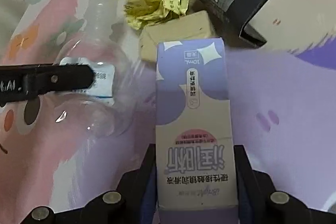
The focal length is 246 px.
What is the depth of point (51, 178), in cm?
20.9
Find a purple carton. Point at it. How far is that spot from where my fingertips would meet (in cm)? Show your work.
Where the fingertips would meet: at (200, 152), depth ≈ 12.9 cm
Purple carton: at (194, 114), depth ≈ 10.9 cm
Ahead = object depth − fingertip depth = 10.9 − 12.9 = -2.0 cm
Right of the fingertips ≈ -0.3 cm
Down from the fingertips ≈ -2.3 cm
Distance = √(ahead² + right² + down²) = √((-2.0)² + (-0.3)² + (-2.3)²) = 3.1 cm
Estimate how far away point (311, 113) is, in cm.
15.1
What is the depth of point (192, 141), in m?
0.10
